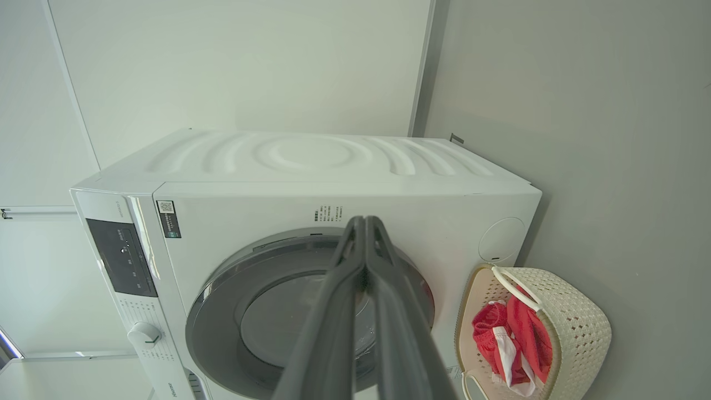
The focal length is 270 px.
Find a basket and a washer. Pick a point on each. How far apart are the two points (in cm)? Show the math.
Basket: at (574, 320), depth: about 33.1 cm
Washer: at (218, 211), depth: about 35.3 cm
Difference across the image: about 46.9 cm
Depth difference = 35.3 - 33.1 = 2.2 cm
Distance = sqrt(difference across the image^2 + depth difference^2) = sqrt(46.9^2 + 2.2^2) = 47.0 cm
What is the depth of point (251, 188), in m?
0.36
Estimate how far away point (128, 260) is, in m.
0.37
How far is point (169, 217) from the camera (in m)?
0.35
